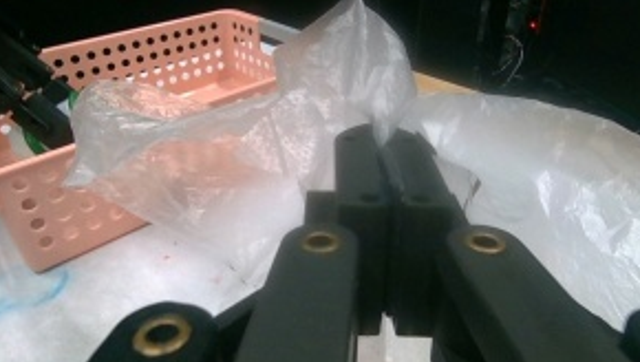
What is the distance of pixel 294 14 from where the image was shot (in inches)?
61.48

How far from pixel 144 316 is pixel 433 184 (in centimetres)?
5.1

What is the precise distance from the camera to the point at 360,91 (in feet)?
0.441

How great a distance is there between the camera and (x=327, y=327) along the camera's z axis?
57 mm

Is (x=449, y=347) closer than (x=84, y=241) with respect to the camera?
Yes

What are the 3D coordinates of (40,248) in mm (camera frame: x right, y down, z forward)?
(-175, 42, 310)

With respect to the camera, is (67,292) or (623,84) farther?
(623,84)

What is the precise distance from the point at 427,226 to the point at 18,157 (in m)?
0.461

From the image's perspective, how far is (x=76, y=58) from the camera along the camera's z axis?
468mm

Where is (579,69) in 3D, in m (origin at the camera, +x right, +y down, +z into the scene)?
(0.990, -0.426, 1.767)

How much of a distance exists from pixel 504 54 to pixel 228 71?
1.574 m

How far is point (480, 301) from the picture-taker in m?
0.062

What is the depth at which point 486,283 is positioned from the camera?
6.4cm

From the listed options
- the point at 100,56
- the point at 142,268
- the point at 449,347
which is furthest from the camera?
the point at 100,56

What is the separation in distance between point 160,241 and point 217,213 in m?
0.184

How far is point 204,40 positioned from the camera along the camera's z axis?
0.536 m

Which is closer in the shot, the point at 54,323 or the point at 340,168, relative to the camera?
the point at 340,168

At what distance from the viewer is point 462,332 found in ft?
0.237

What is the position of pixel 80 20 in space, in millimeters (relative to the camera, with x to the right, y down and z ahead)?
(-535, -360, 1069)

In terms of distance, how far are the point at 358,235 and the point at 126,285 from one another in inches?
10.38

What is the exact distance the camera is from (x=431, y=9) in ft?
4.932

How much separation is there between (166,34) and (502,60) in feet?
5.385

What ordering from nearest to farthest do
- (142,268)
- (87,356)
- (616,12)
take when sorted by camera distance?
(87,356) → (142,268) → (616,12)
